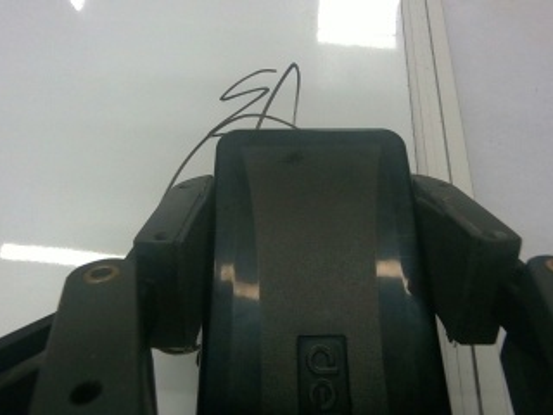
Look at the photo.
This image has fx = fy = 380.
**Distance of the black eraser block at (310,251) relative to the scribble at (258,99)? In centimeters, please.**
9

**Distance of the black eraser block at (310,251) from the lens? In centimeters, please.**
8

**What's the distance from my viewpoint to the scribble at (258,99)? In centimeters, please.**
15

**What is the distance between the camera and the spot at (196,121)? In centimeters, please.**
14

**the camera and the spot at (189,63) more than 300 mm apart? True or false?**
false

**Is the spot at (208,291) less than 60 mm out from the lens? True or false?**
false

